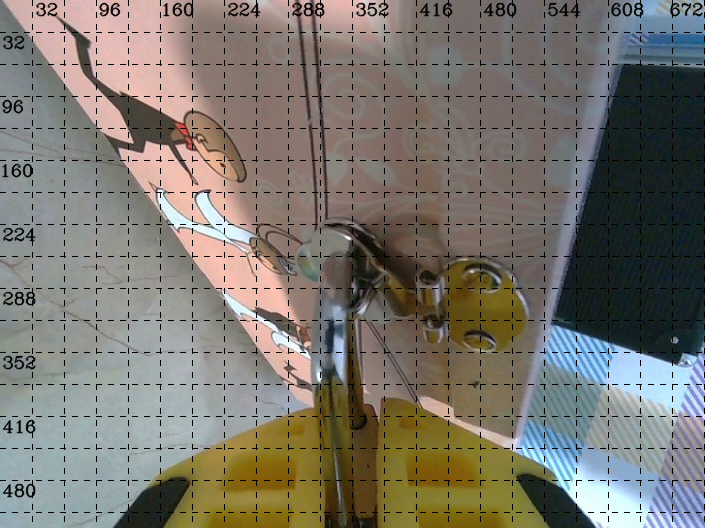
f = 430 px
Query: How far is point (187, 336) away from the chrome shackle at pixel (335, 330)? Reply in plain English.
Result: approx 9.2 centimeters
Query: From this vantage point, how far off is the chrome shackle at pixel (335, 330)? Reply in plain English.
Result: It's about 5.6 centimeters away.
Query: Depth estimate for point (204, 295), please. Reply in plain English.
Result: 13.4 centimeters from the camera.
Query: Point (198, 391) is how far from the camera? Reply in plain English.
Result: Somewhere near 14.4 centimeters.
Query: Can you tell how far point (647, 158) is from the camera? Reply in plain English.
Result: 45.0 centimeters from the camera.
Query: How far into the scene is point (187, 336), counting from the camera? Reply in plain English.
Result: That's 13.3 centimeters.
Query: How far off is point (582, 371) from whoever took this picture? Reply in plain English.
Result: About 61.2 centimeters.
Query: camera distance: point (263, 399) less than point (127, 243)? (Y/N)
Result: N.
